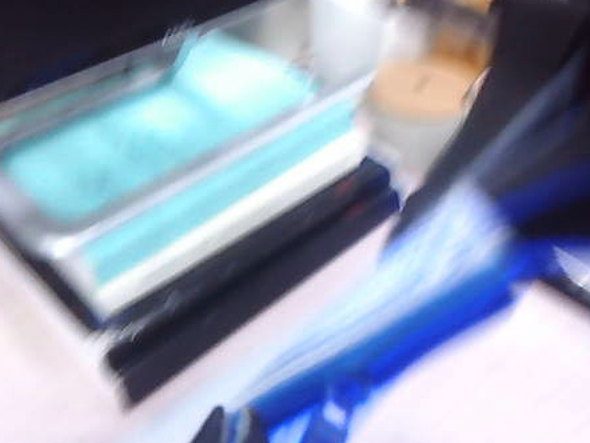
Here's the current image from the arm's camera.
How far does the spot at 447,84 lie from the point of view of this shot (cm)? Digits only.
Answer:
54.9
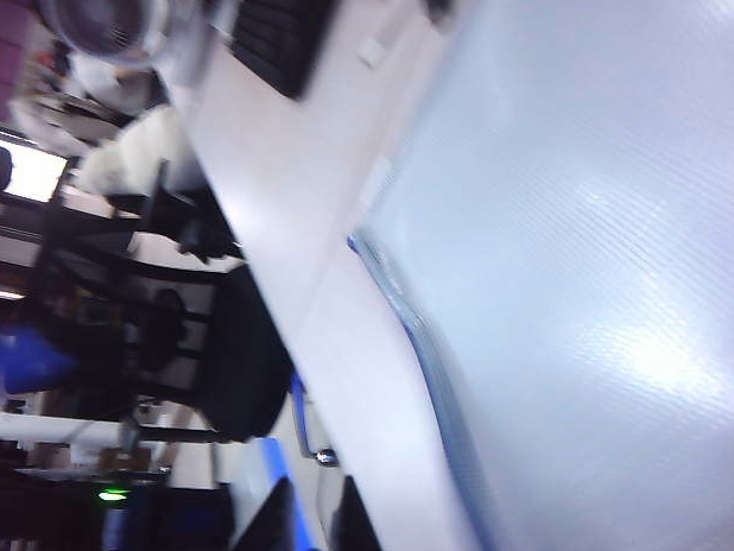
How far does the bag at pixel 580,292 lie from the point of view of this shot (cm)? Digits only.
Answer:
24.2
